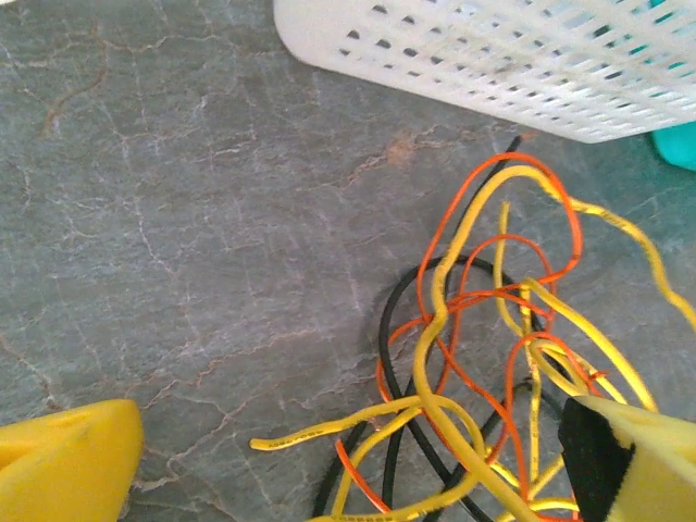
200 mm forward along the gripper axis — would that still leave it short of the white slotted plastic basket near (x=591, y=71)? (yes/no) No.
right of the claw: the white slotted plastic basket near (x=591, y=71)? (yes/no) Yes.
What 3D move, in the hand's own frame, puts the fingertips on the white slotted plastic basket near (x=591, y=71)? Right: 87 mm; up: 67 mm; forward: 100 mm.
